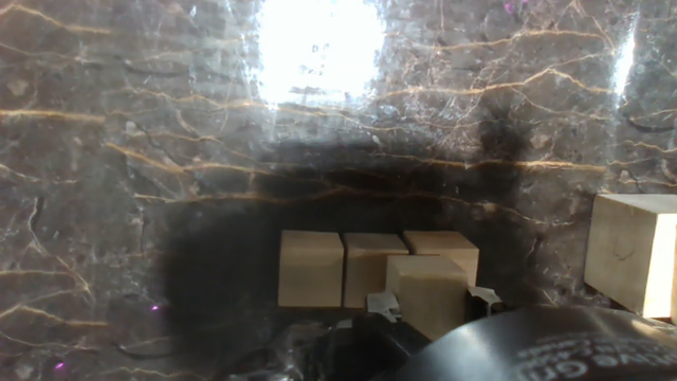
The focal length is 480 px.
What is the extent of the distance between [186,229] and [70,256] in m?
0.059

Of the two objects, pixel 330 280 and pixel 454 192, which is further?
pixel 454 192

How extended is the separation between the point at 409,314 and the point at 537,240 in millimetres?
115

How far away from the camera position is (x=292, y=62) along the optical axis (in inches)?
9.25

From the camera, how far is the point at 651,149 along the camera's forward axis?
261 mm

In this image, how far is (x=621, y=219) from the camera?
23.9 cm

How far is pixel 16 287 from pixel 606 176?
31.5 cm

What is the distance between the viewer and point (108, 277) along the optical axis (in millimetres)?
247

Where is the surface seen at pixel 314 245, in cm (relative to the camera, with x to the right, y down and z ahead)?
(-1.5, 2.5, 23.1)

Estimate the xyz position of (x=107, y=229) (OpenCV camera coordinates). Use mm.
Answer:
(-120, 18, 242)

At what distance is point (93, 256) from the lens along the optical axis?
244 mm

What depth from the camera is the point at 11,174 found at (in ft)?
0.765

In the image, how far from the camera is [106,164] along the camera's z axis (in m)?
0.236

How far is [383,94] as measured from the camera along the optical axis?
242 mm

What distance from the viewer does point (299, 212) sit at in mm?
250

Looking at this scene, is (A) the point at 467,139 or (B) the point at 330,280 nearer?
(B) the point at 330,280

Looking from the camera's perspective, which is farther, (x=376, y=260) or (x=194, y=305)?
(x=194, y=305)

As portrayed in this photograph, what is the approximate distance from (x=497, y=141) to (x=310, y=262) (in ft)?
0.384

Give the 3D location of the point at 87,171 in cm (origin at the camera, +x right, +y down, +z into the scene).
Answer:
(-12.7, -1.1, 23.6)

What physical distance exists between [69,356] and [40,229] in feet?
0.228

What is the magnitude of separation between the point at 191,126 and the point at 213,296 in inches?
3.53
